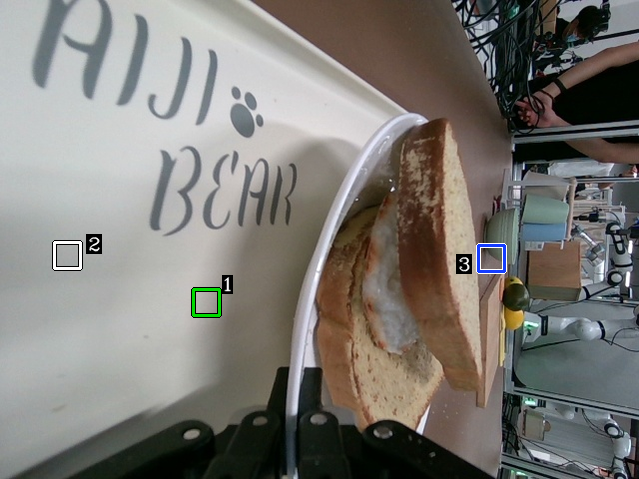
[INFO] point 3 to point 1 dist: 882 millimetres
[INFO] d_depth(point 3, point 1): 764 millimetres
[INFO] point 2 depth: 102 millimetres
